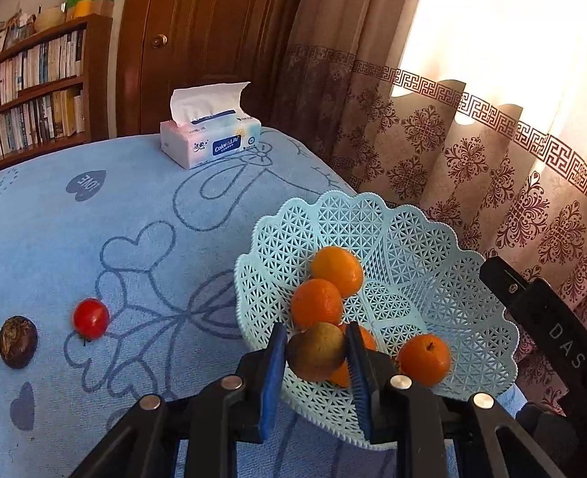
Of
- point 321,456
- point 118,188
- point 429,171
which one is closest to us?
point 321,456

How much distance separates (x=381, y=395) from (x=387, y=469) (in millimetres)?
111

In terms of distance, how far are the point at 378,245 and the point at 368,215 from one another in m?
0.030

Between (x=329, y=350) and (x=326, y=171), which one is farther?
(x=326, y=171)

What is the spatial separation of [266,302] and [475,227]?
1.734ft

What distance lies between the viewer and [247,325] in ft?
0.443

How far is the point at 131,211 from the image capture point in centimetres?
25.5

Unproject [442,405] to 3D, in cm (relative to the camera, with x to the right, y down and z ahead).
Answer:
(4.5, 5.0, 6.4)

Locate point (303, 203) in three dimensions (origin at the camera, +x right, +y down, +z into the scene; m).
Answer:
(0.008, -0.030, 0.228)

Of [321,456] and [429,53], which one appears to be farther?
[429,53]

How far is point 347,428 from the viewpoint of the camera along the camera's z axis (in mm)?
109

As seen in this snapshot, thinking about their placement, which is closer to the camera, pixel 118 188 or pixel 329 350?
pixel 329 350

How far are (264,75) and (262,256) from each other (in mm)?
1264

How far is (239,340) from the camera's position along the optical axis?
179mm

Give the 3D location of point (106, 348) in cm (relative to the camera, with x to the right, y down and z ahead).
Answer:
(-13.4, 7.2, 14.9)

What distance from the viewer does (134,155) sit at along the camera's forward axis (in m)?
0.348

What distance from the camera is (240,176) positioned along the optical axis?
0.335 metres

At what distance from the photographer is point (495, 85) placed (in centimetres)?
40.0

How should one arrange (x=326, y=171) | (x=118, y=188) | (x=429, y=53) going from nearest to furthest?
1. (x=118, y=188)
2. (x=326, y=171)
3. (x=429, y=53)

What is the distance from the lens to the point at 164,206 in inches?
10.63

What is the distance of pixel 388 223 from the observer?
0.252 metres

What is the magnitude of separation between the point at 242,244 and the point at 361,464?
202 mm

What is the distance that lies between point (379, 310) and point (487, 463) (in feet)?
0.603
